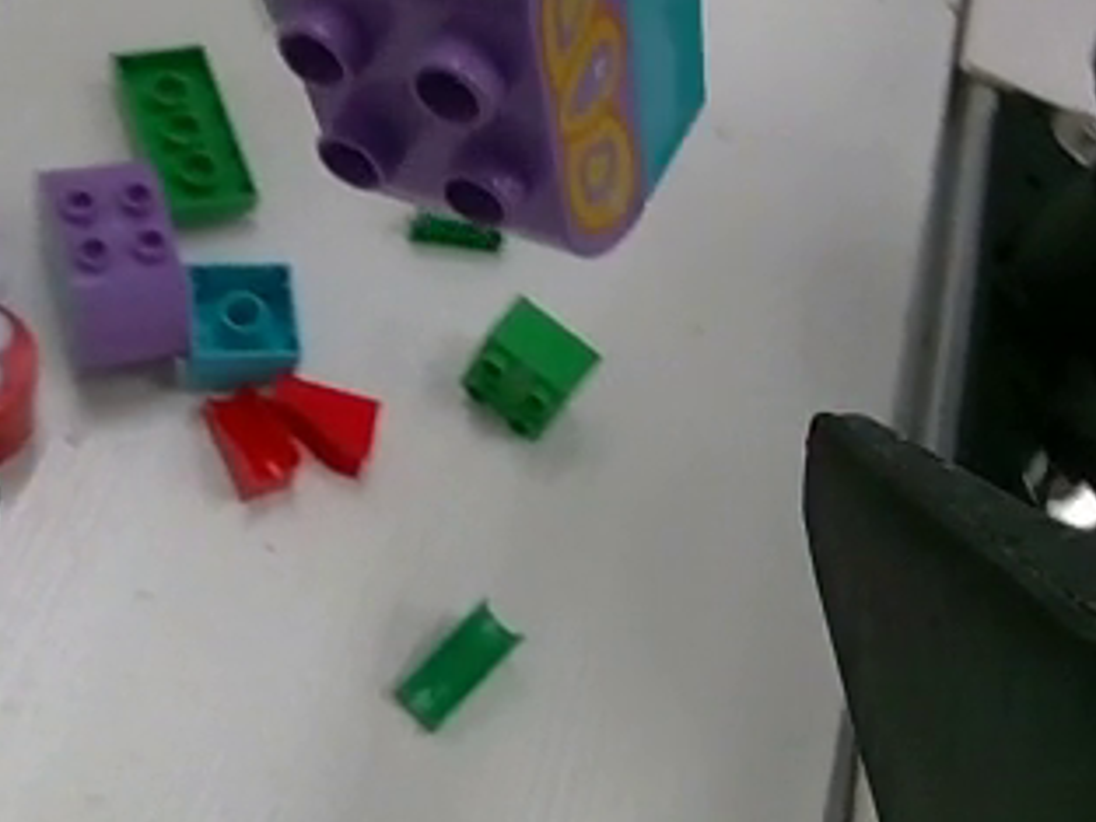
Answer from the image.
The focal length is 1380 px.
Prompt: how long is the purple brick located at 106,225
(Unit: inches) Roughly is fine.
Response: 2 inches

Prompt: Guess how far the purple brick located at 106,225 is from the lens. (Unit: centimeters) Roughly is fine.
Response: 38 centimeters

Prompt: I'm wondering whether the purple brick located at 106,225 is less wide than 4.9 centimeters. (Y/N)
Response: Y

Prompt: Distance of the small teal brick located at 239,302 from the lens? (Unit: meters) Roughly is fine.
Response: 0.40 meters

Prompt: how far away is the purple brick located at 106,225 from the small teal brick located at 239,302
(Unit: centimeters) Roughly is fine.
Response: 4 centimeters

